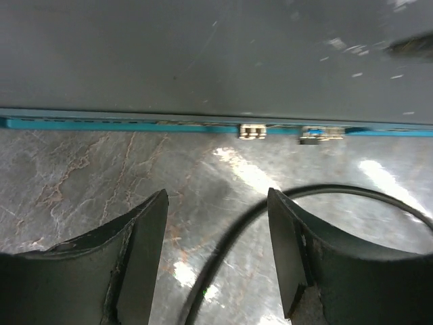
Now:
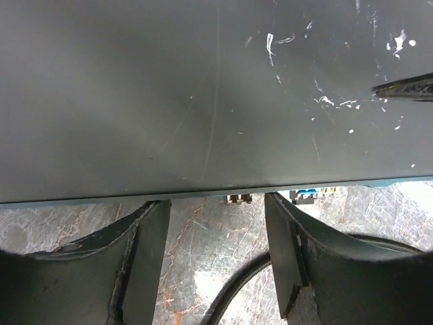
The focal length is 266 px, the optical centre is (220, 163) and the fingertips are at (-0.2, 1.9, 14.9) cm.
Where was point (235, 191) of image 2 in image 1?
[250, 120]
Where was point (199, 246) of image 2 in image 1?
[206, 186]
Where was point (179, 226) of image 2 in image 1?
[188, 165]
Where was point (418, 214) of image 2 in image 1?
[406, 165]
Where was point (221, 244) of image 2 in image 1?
[228, 186]
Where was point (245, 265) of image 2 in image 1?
[250, 208]
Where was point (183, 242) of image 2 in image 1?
[191, 181]
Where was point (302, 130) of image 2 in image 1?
[313, 69]
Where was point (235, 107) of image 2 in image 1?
[254, 39]
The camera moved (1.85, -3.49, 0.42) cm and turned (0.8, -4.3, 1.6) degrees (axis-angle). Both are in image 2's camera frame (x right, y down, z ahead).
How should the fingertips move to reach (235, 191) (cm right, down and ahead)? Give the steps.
Same point in image 1: (250, 120)
Lens distortion: small
Corrected for the turn = (250, 120) rotated by (-0.8, 4.3, -1.6) degrees = (269, 122)
Parallax in y = 122 − 191 = -69 px
Pixels from centre = 122 − 163 = -41 px
Depth = (focal length × move down − pixels from centre × move ahead) / parallax = (266 × (-3.49) − (-41) × 0.42) / (-69) = (-928.34 − (-17.22)) / (-69) = -911.12 / (-69) = 13.2 cm
Right of the camera = (x − centre x) × depth / focal length = (235 − 220) × 13.2 / 266 = 0.7 cm
Down from the camera = (y − centre y) × depth / focal length = (191 − 163) × 13.2 / 266 = 1.4 cm
Offset = (right, down, depth) − fingertips = (0.7, 1.4, 13.2) − (-0.2, 1.9, 14.9) = (0.9, -0.5, -1.7) cm
Between the fingers? maybe
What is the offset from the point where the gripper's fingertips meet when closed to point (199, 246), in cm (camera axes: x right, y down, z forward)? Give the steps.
Same point in image 1: (206, 186)
Lens distortion: small
Corrected for the turn = (206, 186) rotated by (-0.8, 4.3, -1.6) degrees = (227, 190)
Parallax in y = 190 − 246 = -56 px
Pixels from centre = 190 − 163 = 27 px
Depth = (focal length × move down − pixels from centre × move ahead) / parallax = (266 × (-3.49) − 27 × 0.42) / (-56) = (-928.34 − 11.34) / (-56) = -939.68 / (-56) = 16.8 cm
Right of the camera = (x − centre x) × depth / focal length = (199 − 220) × 16.8 / 266 = -1.3 cm
Down from the camera = (y − centre y) × depth / focal length = (246 − 163) × 16.8 / 266 = 5.2 cm
Offset = (right, down, depth) − fingertips = (-1.3, 5.2, 16.8) − (-0.2, 1.9, 14.9) = (-1.1, 3.3, 1.9) cm
Between the fingers? no
